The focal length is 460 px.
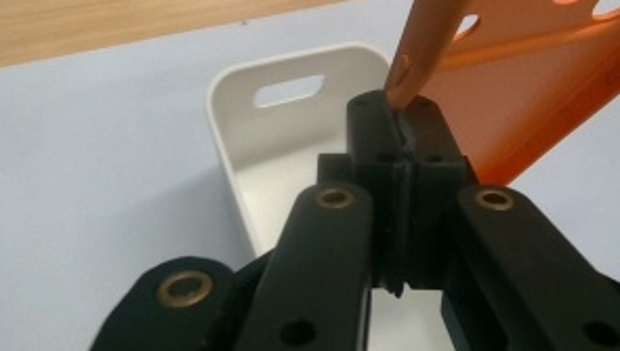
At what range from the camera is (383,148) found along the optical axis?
0.094 meters

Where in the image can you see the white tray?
[259, 143]

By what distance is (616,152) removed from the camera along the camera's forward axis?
0.348 metres

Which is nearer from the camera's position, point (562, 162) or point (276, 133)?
point (276, 133)

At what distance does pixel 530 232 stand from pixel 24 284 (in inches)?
10.69

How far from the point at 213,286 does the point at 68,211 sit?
0.244m

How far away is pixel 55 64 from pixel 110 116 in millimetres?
50

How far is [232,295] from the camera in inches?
2.57

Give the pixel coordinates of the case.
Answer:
(543, 45)

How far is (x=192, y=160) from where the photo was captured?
11.70 inches

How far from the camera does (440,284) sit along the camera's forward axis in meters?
0.092

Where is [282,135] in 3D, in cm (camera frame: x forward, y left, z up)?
(29.4, 1.6, 2.5)

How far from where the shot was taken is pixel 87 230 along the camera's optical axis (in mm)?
274

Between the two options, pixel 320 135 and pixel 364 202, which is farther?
pixel 320 135

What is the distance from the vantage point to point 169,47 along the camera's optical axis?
0.322 meters

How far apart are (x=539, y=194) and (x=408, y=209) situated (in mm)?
280

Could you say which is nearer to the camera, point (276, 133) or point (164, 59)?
point (276, 133)

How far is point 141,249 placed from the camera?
274 mm

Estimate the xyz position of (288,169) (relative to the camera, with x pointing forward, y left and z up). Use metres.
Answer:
(0.302, 0.013, 0.004)
